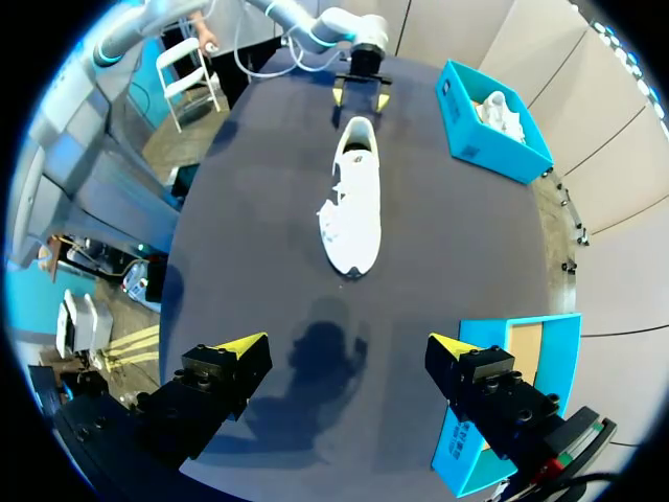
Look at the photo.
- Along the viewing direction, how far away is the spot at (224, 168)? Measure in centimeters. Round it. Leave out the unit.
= 44
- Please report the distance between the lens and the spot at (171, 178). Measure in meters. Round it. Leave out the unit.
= 0.86
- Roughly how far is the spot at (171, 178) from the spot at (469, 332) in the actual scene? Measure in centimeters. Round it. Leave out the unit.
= 143
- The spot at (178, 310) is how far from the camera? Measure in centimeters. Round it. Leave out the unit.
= 35
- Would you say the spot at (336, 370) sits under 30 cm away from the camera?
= nope
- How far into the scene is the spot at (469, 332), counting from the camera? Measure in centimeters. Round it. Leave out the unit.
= 35
